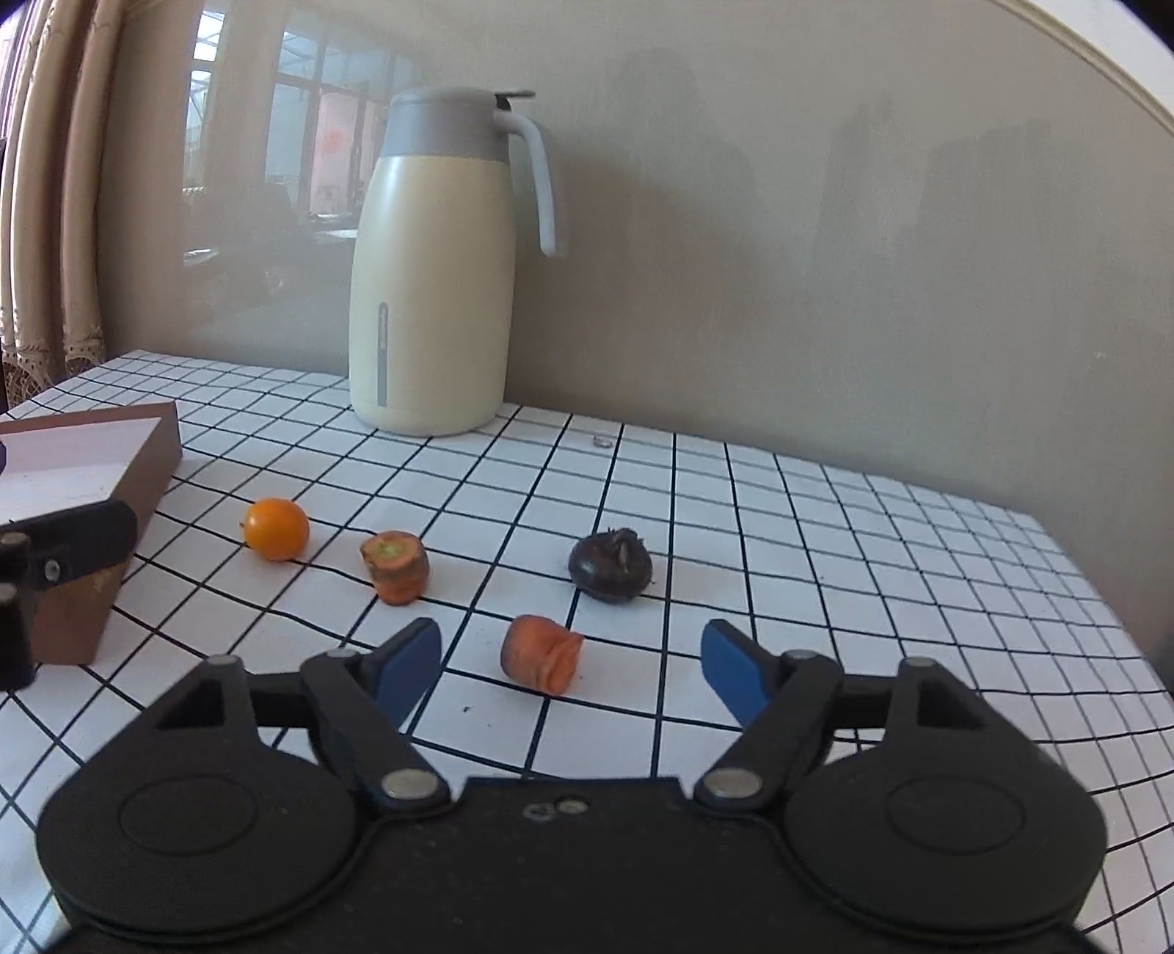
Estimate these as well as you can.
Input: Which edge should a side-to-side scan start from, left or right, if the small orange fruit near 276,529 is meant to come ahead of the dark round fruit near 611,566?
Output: Left.
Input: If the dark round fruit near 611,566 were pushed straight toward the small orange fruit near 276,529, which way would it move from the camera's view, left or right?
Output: Left.
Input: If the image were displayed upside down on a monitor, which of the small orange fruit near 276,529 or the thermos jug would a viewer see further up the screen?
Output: The small orange fruit.
